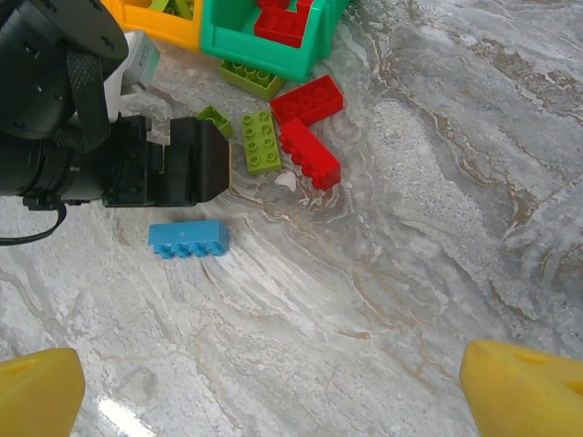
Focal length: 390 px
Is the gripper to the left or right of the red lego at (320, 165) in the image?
left

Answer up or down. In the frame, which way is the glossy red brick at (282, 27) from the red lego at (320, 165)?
up

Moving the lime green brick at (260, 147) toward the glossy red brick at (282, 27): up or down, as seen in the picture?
up

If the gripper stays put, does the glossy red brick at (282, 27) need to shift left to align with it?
Yes.

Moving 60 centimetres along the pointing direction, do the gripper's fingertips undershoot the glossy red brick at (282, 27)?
No.

